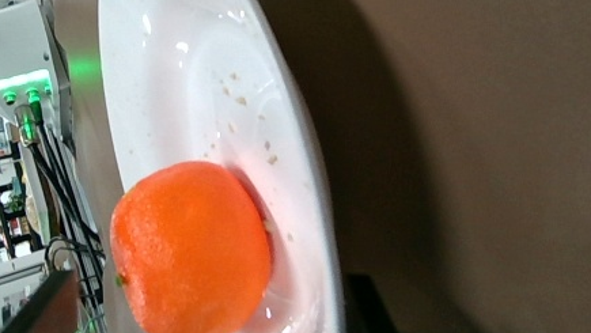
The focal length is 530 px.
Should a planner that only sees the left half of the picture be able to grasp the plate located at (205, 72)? yes
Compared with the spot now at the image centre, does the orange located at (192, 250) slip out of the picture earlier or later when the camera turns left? later
